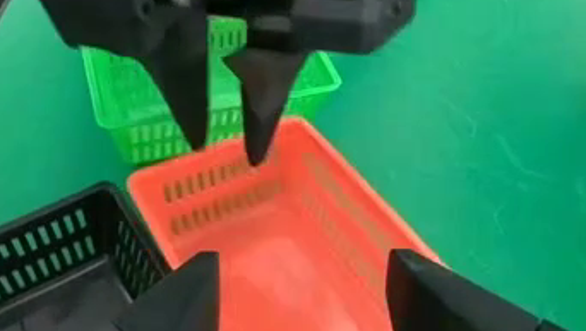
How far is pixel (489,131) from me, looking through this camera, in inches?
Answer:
Roughly 16.7 in.
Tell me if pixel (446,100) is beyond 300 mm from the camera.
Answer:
Yes.
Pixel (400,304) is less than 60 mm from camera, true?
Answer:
No.
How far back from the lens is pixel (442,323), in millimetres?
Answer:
Roughly 84 mm.
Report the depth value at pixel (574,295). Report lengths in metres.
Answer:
Roughly 0.349 m.
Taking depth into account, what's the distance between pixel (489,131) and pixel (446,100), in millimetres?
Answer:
Roughly 40 mm.
